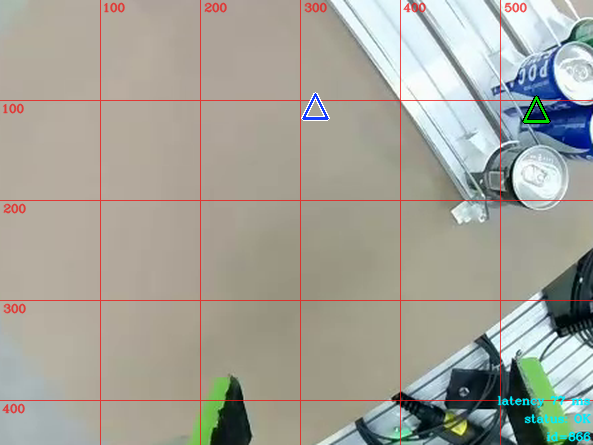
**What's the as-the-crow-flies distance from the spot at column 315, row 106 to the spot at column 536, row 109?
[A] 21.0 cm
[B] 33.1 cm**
[A] 21.0 cm

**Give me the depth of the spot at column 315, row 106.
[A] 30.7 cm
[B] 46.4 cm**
[B] 46.4 cm

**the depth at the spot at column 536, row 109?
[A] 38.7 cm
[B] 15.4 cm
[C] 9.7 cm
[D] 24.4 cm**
[A] 38.7 cm

